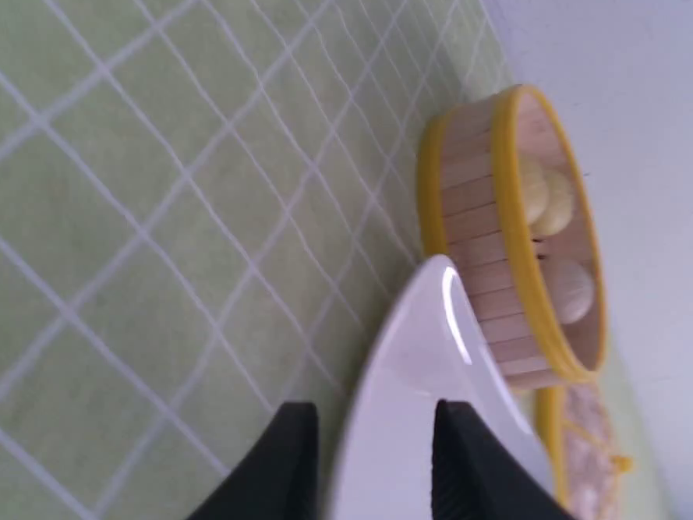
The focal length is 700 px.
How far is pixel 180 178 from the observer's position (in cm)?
25.3

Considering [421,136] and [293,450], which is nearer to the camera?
[293,450]

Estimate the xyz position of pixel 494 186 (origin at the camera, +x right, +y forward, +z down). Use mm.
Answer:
(91, 435, -45)

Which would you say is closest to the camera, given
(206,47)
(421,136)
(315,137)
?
(206,47)

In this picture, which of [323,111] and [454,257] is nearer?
[323,111]

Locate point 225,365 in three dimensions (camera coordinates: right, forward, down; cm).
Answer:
(-4.3, 25.0, 3.7)

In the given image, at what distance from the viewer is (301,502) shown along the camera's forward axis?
94 mm

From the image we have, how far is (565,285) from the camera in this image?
516 mm

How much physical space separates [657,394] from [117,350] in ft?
3.17

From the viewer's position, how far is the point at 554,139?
0.59m

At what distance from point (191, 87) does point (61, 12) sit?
0.06m

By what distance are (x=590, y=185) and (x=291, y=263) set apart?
25.17 inches

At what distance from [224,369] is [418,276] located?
137 mm

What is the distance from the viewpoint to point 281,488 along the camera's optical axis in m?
0.09

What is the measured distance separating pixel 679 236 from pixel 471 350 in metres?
0.54

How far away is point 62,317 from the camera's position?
19.6 cm

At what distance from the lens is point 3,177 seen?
191 mm

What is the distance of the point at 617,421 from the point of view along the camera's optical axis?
90.1 cm

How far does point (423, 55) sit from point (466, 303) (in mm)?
216

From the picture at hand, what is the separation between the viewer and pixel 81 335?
19.9 centimetres

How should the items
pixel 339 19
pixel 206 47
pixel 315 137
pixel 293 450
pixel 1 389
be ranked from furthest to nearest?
pixel 339 19, pixel 315 137, pixel 206 47, pixel 1 389, pixel 293 450

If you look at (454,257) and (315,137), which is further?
(454,257)

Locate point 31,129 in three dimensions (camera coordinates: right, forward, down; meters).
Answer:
(-0.090, 0.203, -0.037)
